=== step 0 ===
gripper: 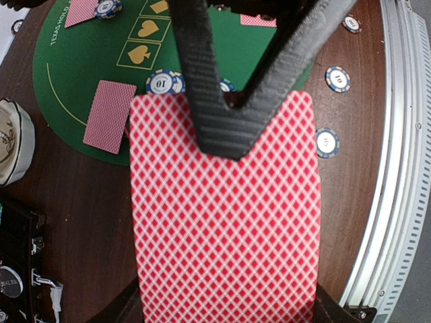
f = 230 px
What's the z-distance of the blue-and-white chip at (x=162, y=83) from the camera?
25.7 centimeters
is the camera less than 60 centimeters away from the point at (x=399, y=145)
yes
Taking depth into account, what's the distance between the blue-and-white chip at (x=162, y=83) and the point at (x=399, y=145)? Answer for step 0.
34.9 centimeters
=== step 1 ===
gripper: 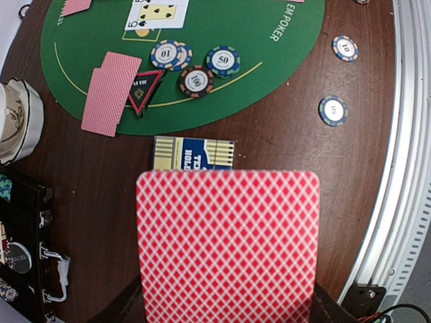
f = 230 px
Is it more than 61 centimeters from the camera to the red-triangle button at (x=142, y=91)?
no
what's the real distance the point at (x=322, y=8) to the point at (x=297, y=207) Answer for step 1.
32.1 centimeters
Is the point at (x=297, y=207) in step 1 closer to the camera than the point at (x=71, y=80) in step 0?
yes
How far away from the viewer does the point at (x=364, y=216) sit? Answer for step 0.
26.8 centimeters
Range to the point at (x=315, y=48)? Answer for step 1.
25.3 centimeters
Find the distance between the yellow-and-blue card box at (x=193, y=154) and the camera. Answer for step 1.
24.7 centimeters
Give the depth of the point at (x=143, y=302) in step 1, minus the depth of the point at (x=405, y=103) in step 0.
-20.0 centimeters
